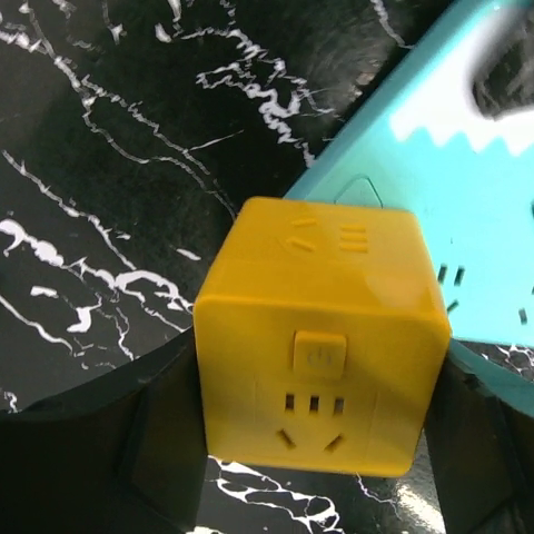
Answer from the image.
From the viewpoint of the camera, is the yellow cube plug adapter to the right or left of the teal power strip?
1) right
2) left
2
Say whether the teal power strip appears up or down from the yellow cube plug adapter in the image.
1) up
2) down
1
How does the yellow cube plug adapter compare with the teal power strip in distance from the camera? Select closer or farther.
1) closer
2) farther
1
